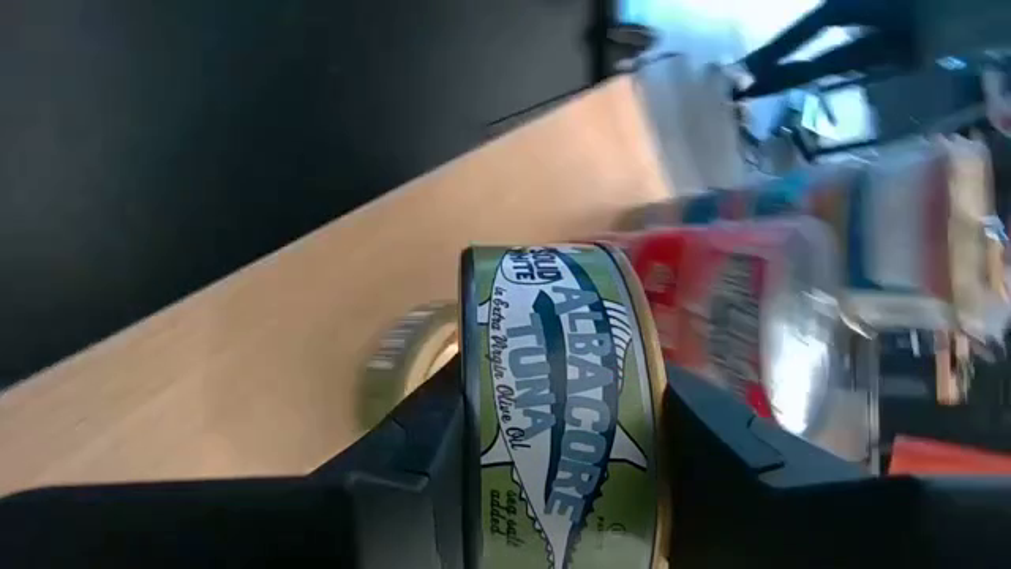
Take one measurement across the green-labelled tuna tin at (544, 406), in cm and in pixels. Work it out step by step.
Real size ~ 3.2 cm
Edges: (467, 408), (663, 405)
Size in the image = sqrt((663 - 467)**2 + (408 - 405)**2) = 196 px
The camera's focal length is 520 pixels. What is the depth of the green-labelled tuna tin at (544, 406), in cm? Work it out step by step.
Depth = focal length * real size / size in the image = 520 * 3.2 / 196 = 8.5 cm
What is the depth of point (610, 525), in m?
0.078
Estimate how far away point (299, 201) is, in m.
0.333
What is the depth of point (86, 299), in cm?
25.7
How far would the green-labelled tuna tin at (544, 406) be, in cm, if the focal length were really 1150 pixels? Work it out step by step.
Depth = focal length * real size / size in the image = 1150 * 3.2 / 196 = 18.8 cm
